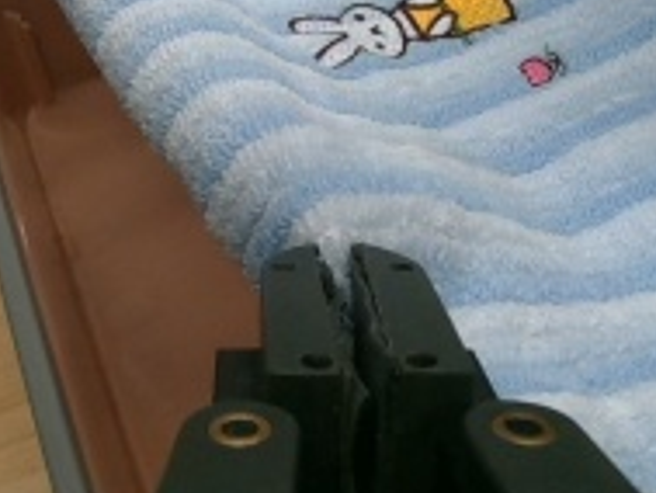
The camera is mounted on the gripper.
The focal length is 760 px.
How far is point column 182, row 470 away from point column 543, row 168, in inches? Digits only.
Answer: 5
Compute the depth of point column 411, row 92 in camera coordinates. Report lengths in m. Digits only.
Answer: 0.18
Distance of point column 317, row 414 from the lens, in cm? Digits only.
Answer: 8
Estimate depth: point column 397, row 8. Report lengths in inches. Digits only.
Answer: 8
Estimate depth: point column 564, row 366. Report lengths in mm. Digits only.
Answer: 142
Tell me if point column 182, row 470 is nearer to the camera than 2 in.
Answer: no
